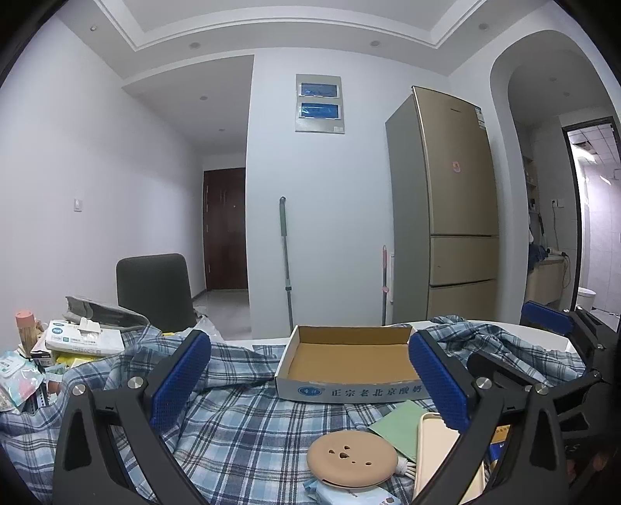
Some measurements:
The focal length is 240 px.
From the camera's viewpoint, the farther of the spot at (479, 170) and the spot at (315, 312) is the spot at (315, 312).
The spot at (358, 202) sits 148 cm from the camera.
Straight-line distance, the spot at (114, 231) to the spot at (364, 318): 216 cm.
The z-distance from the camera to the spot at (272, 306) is 149 cm.
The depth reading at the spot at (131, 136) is 158 cm.
